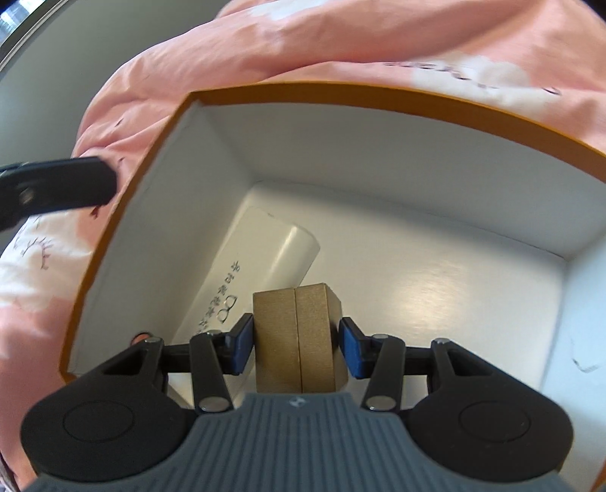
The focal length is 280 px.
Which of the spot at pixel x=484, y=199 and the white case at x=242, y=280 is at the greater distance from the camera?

the white case at x=242, y=280

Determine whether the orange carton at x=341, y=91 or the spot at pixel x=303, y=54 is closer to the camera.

the orange carton at x=341, y=91

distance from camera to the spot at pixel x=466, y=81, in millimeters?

178 millimeters

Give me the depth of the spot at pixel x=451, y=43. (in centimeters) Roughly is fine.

20 centimeters

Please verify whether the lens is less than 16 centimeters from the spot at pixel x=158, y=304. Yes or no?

no

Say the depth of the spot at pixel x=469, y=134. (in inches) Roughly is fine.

4 inches

